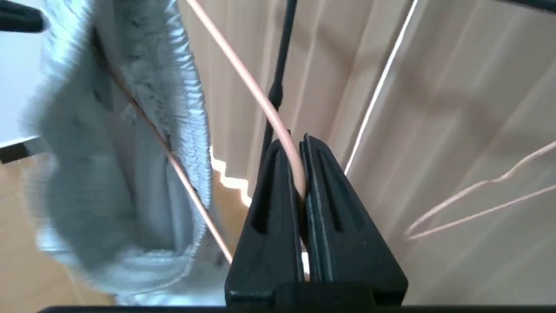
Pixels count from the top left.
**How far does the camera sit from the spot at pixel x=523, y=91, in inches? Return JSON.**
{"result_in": 21.0}

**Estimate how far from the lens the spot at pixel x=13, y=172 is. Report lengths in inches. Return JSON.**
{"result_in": 55.0}

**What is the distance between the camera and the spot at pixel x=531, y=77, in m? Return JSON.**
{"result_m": 0.518}

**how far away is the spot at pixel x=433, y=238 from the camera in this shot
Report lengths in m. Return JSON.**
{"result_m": 0.796}

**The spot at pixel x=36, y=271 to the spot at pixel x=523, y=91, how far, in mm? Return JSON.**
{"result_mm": 1595}

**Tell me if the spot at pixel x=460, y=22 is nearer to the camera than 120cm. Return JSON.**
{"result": true}

